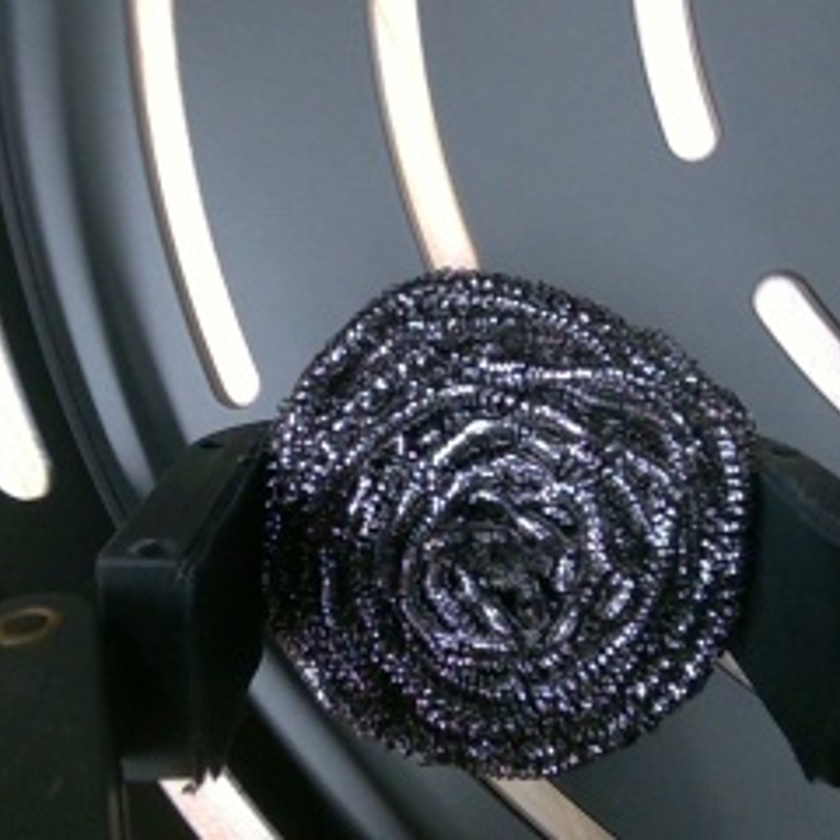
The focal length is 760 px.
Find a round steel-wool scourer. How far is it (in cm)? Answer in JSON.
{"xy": [502, 575], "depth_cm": 6.7}
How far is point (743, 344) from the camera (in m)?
0.114
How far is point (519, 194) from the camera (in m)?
0.118
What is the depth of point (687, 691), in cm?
7.1
